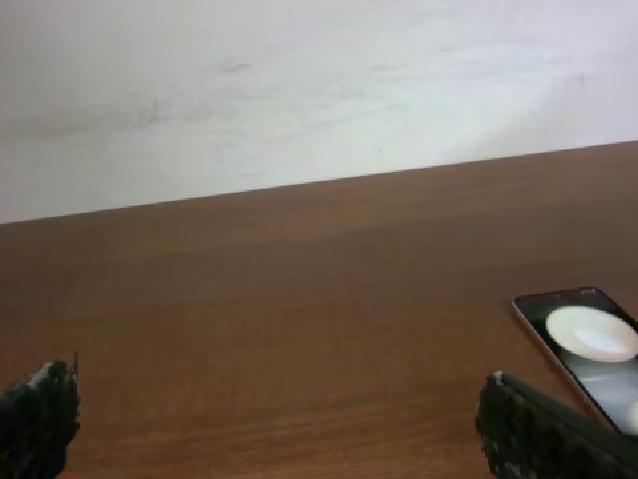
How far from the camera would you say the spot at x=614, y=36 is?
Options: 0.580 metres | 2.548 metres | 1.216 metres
0.580 metres
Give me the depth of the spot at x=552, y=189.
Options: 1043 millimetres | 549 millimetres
549 millimetres
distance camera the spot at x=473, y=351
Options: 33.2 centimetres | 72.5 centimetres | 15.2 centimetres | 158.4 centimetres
33.2 centimetres
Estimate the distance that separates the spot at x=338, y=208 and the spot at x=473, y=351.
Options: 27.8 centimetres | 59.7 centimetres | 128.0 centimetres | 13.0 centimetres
27.8 centimetres
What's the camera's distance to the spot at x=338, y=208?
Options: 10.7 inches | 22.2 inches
22.2 inches
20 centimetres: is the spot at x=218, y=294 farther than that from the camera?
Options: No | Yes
Yes
